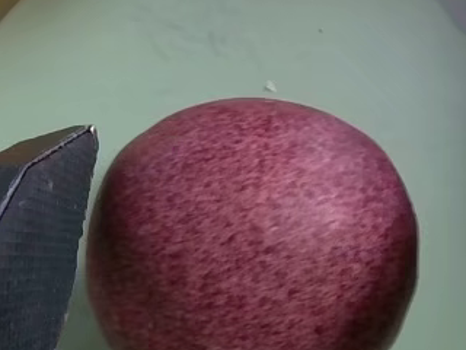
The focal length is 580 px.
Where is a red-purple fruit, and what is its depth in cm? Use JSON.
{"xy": [252, 248], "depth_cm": 8.6}
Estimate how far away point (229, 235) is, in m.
0.087
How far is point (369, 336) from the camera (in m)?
0.090
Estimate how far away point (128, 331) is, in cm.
9.0
